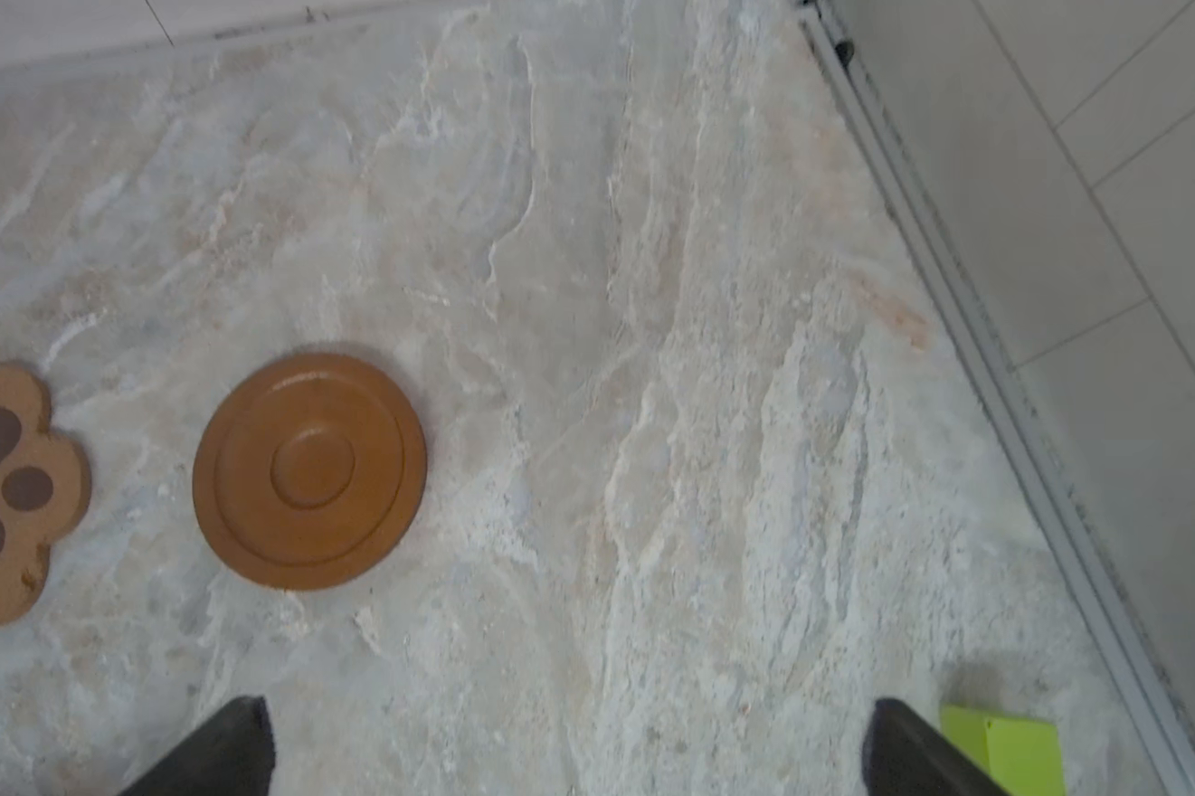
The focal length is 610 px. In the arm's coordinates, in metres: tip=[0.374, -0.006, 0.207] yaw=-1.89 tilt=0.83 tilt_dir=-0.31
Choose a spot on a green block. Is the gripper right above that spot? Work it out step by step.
Green block: at (1007, 751)
Spot straight below the gripper: (545, 674)
Error right in the picture ≈ 0.189 m
Error up in the picture ≈ -0.026 m
Picture right, in the arm's axes = (cos(yaw), sin(yaw)) = (cos(-1.89), sin(-1.89)) = (-0.314, -0.949)
Picture up, in the arm's axes = (-sin(yaw), cos(yaw)) = (0.949, -0.314)
Move = error right · picture right + error up · picture up = 0.189 · (-0.314, -0.949) + (-0.026) · (0.949, -0.314) = (-0.084, -0.171) m
Target = tip + move = (0.374, -0.006) + (-0.084, -0.171) = (0.290, -0.177) m
Length of the move = √((-0.084)² + (-0.171)²) = 0.191 m
Lined up (within 0.02 m)? 0.191 ≥ 0.02, so no
